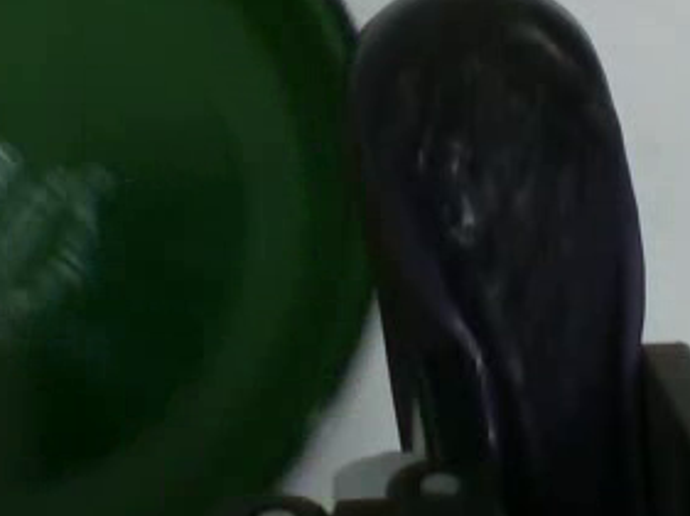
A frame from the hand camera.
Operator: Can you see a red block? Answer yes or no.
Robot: no
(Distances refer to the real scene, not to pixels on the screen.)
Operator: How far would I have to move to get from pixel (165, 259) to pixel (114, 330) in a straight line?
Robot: 2.2cm
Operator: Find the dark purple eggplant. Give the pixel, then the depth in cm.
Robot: (499, 261), 18.4cm
